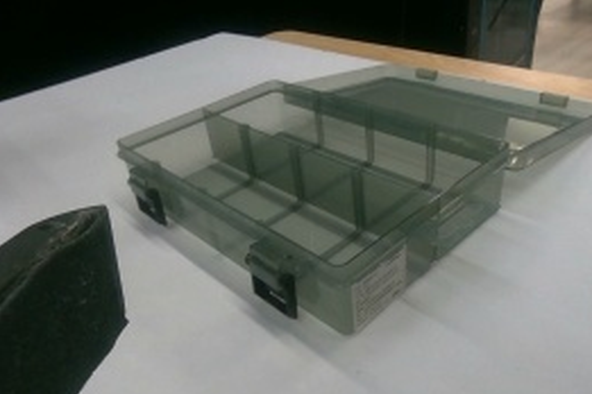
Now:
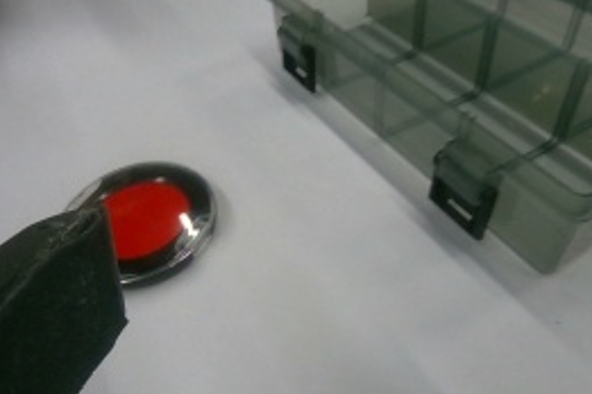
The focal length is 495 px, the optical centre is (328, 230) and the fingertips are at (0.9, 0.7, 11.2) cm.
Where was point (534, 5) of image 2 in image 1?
[346, 130]
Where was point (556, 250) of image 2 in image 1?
[348, 314]
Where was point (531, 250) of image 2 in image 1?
[335, 318]
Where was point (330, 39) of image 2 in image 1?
[166, 182]
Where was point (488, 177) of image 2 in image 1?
[282, 267]
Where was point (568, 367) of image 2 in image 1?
out of view
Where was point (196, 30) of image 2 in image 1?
[66, 189]
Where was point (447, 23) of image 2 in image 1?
[271, 156]
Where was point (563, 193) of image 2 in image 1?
[328, 267]
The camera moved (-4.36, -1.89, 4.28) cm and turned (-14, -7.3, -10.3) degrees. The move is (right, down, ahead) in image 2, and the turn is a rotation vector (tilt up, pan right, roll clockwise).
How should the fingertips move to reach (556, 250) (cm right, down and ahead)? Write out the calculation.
Match in image 1: (348, 314)
Lens distortion: small
With the camera's turn undone = (348, 314) rotated by (14, 7.3, 10.3) degrees = (407, 201)
Parallax in x = 407 - 556 = -149 px
Pixels from centre = 407 - 328 = 79 px
Depth = (focal length * move right - pixels from centre * move ahead) / parallax = (495 * (-4.36) - 79 * 4.28) / (-149) = (-2158.2 - 338.12) / (-149) = -2496.32 / (-149) = 16.8 cm
Right of the camera = (x - centre x) * depth / focal length = (556 - 328) * 16.8 / 495 = 7.7 cm
Down from the camera = (y - centre y) * depth / focal length = (250 - 230) * 16.8 / 495 = 0.7 cm
From the fingertips = (right, down, depth) - fingertips = (7.7, 0.7, 16.8) - (0.9, 0.7, 11.2) = (6.8, 0.0, 5.6) cm
Between the fingers? no
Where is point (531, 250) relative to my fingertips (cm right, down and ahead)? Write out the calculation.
Match in image 1: (335, 318)
Lens distortion: small
With the camera's turn undone = (335, 318) rotated by (14, 7.3, 10.3) degrees = (393, 202)
Parallax in x = 393 - 531 = -138 px
Pixels from centre = 393 - 328 = 65 px
Depth = (focal length * move right - pixels from centre * move ahead) / parallax = (495 * (-4.36) - 65 * 4.28) / (-138) = (-2158.2 - 278.2) / (-138) = -2436.4 / (-138) = 17.7 cm
Right of the camera = (x - centre x) * depth / focal length = (531 - 328) * 17.7 / 495 = 7.3 cm
Down from the camera = (y - centre y) * depth / focal length = (250 - 230) * 17.7 / 495 = 0.7 cm
From the fingertips = (right, down, depth) - fingertips = (7.3, 0.7, 17.7) - (0.9, 0.7, 11.2) = (6.4, 0.0, 6.5) cm
Between the fingers? no
